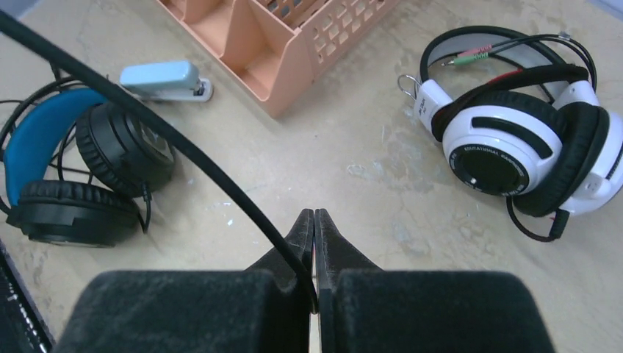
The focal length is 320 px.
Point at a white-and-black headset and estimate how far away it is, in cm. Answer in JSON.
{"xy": [533, 150], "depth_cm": 24.5}
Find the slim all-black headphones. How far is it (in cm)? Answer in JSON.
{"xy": [63, 211], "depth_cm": 28.2}
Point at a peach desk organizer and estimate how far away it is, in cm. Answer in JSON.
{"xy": [275, 40], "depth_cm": 35.4}
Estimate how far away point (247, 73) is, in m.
0.40
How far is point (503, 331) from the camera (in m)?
0.03
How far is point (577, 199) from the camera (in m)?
0.24
